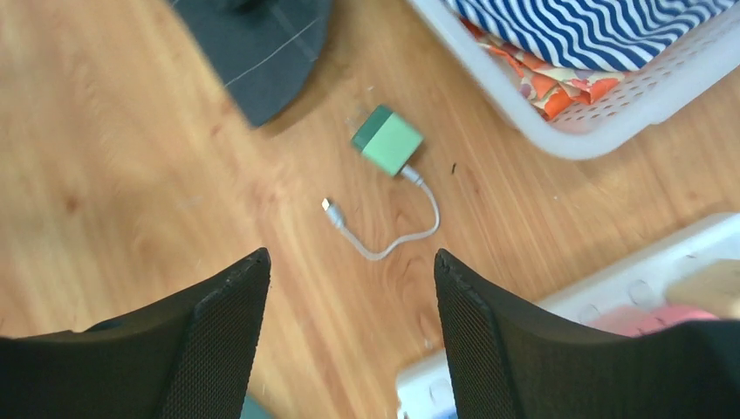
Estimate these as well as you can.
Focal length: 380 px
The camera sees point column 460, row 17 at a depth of 10.6 in.
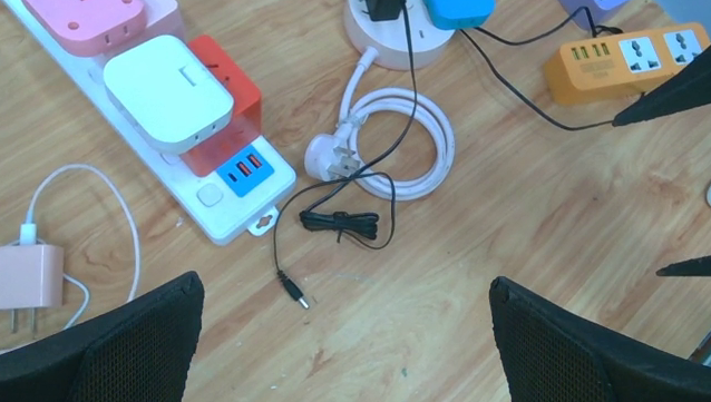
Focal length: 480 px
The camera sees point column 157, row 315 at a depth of 4.4 in.
